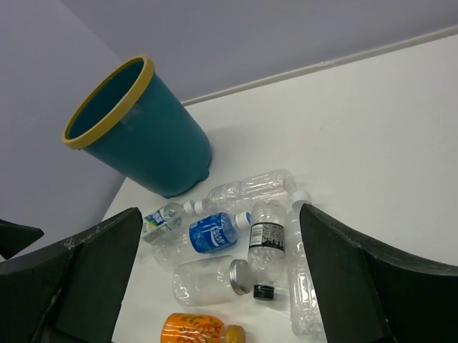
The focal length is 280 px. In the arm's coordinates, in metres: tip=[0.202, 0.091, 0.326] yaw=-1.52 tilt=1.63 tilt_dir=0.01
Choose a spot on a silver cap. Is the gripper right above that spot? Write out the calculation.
Silver cap: at (241, 276)
Where the gripper would land: (367, 339)
Gap right in the picture ≈ -0.143 m
Gap up in the picture ≈ 0.094 m
Picture right, in the arm's axes = (cos(yaw), sin(yaw)) = (cos(-1.52), sin(-1.52)) = (0.051, -0.999)
Picture up, in the arm's axes = (-sin(yaw), cos(yaw)) = (0.999, 0.051)
Move = gap right × picture right + gap up × picture up = -0.143 × (0.051, -0.999) + 0.094 × (0.999, 0.051) = (0.087, 0.148) m
Goal = tip + move = (0.202, 0.091) + (0.087, 0.148) = (0.289, 0.239) m
Length of the move = √(0.087² + 0.148²) = 0.172 m
Lined up (within 0.02 m)? 0.172 ≥ 0.02, so no
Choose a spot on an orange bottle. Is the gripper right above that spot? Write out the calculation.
Orange bottle: at (201, 331)
Where the gripper would land: (367, 339)
Gap right in the picture ≈ -0.210 m
Gap up in the picture ≈ 0.028 m
Picture right, in the arm's axes = (cos(yaw), sin(yaw)) = (cos(-1.52), sin(-1.52)) = (0.051, -0.999)
Picture up, in the arm's axes = (-sin(yaw), cos(yaw)) = (0.999, 0.051)
Move = gap right × picture right + gap up × picture up = -0.210 × (0.051, -0.999) + 0.028 × (0.999, 0.051) = (0.017, 0.211) m
Goal = tip + move = (0.202, 0.091) + (0.017, 0.211) = (0.219, 0.302) m
Length of the move = √(0.017² + 0.211²) = 0.212 m
Lined up (within 0.02 m)? 0.212 ≥ 0.02, so no
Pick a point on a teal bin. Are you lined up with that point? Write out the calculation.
Teal bin: at (137, 128)
Where the gripper would land: (367, 339)
Gap right in the picture ≈ -0.255 m
Gap up in the picture ≈ 0.343 m
Picture right, in the arm's axes = (cos(yaw), sin(yaw)) = (cos(-1.52), sin(-1.52)) = (0.051, -0.999)
Picture up, in the arm's axes = (-sin(yaw), cos(yaw)) = (0.999, 0.051)
Move = gap right × picture right + gap up × picture up = -0.255 × (0.051, -0.999) + 0.343 × (0.999, 0.051) = (0.330, 0.272) m
Goal = tip + move = (0.202, 0.091) + (0.330, 0.272) = (0.532, 0.363) m
Length of the move = √(0.330² + 0.272²) = 0.428 m
Lined up (within 0.02 m)? 0.428 ≥ 0.02, so no
